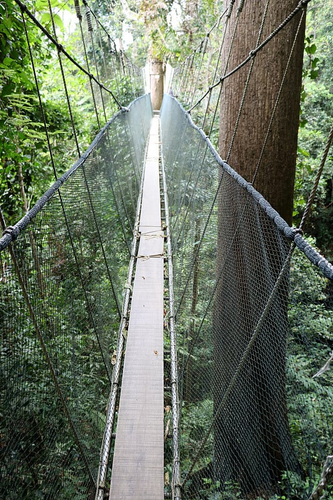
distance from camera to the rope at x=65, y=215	313 centimetres.
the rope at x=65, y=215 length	215 centimetres.
